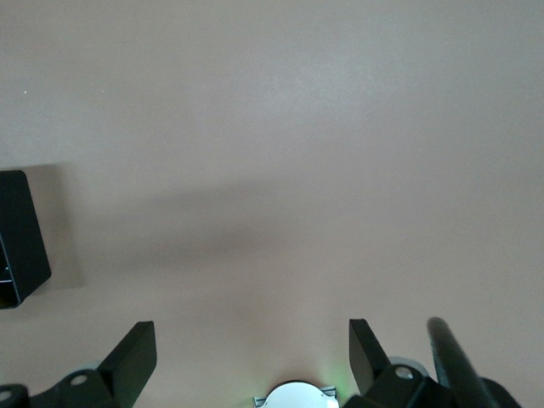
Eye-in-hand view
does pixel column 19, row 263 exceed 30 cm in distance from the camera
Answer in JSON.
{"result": true}
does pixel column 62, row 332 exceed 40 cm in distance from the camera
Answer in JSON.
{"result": true}
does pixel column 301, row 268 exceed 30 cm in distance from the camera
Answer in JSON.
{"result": true}
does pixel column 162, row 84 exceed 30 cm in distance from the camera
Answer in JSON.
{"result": true}
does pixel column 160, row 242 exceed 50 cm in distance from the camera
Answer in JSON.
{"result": true}
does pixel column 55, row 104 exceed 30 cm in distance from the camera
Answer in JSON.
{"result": true}
